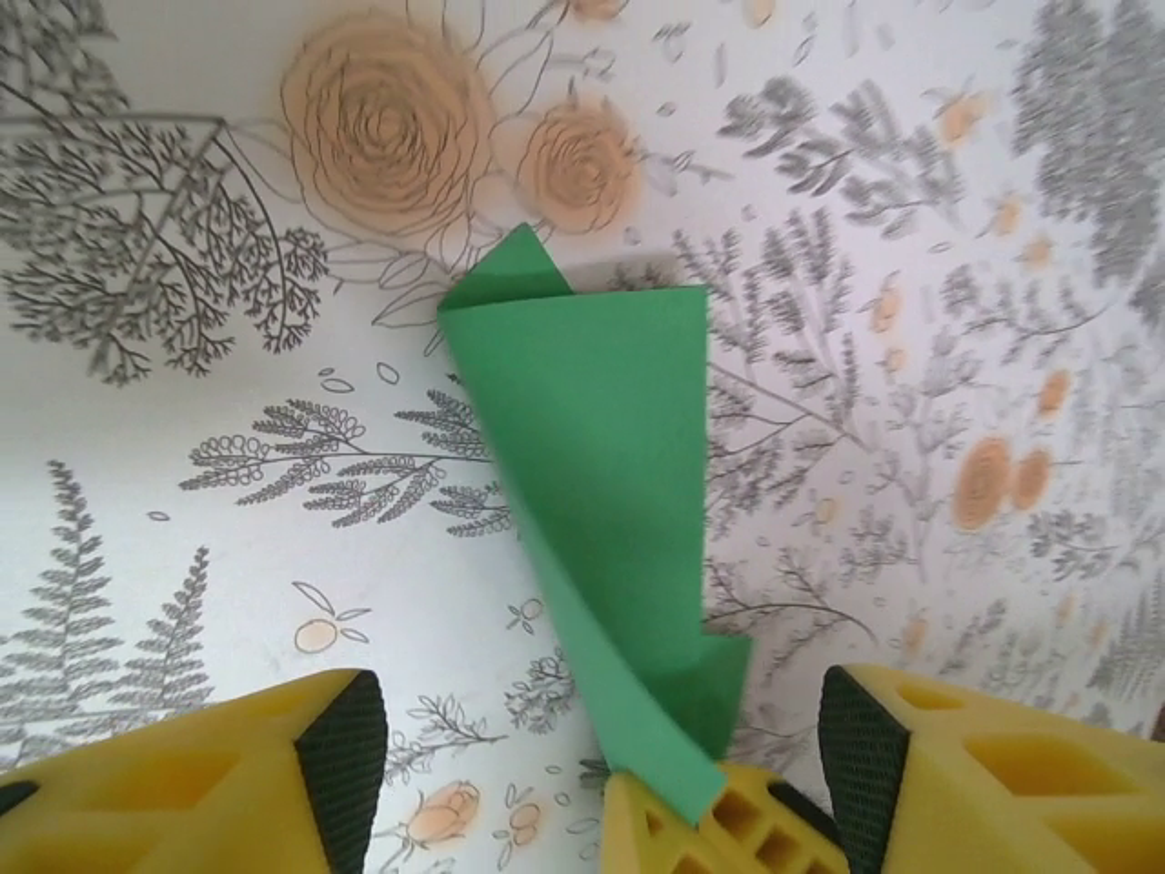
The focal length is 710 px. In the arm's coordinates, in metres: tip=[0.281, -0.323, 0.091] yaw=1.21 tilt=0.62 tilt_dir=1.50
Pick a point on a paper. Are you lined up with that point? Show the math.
Paper: pixel (590, 492)
Where the gripper would land if it went straight down: (403, 518)
Gap right in the image ≈ 0.044 m
Gap up in the image ≈ -0.001 m
Image right, in the arm's axes = (cos(yaw), sin(yaw)) = (cos(1.21), sin(1.21)) = (0.353, 0.936)
Image up, in the arm's axes = (-sin(yaw), cos(yaw)) = (-0.936, 0.353)
Move = gap right × image right + gap up × image up = 0.044 × (0.353, 0.936) + (-0.001) × (-0.936, 0.353) = (0.016, 0.041) m
New position = tip + move = (0.281, -0.323) + (0.016, 0.041) = (0.297, -0.282) m
Length of the move = √(0.016² + 0.041²) = 0.044 m
Lined up (within 0.02 m)? 0.044 ≥ 0.02, so no
